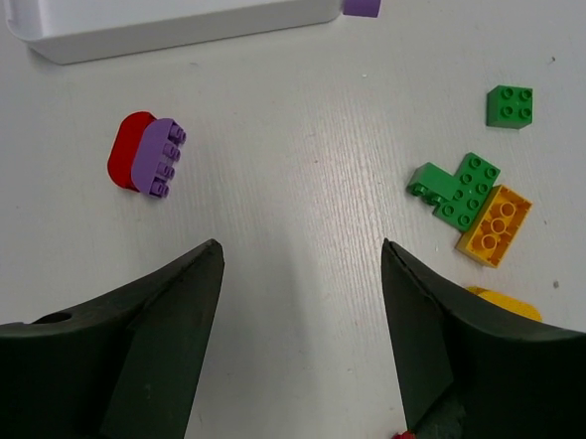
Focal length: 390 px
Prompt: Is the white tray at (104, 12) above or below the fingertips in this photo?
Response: above

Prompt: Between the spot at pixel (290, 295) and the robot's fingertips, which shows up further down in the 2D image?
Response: the spot at pixel (290, 295)

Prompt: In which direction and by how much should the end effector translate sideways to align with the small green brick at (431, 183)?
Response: right by 9.7 centimetres

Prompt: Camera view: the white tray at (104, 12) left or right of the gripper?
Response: left

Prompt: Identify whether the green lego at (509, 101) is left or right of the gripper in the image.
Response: right

